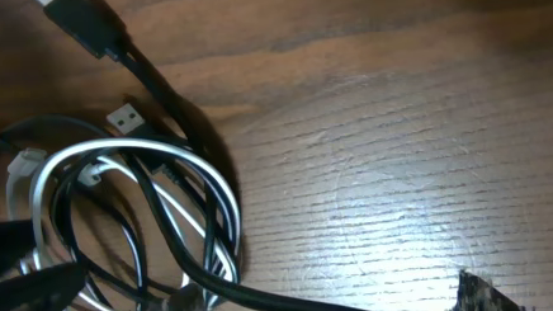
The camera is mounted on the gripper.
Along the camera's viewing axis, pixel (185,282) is 8.4 inches out.
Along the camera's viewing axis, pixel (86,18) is 7.6 inches out.
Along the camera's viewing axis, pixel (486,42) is 5.5 inches out.
